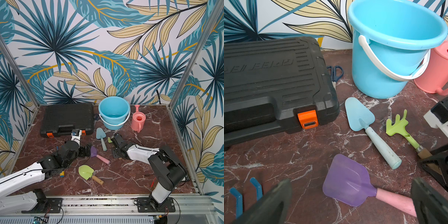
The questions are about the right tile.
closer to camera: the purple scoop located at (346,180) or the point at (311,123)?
purple scoop located at (346,180)
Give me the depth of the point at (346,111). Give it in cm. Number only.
33.4
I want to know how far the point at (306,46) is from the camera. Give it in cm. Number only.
37.3
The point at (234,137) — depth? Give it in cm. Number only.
25.9
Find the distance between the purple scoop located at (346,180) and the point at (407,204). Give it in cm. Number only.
11.5
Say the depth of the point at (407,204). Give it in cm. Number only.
20.9
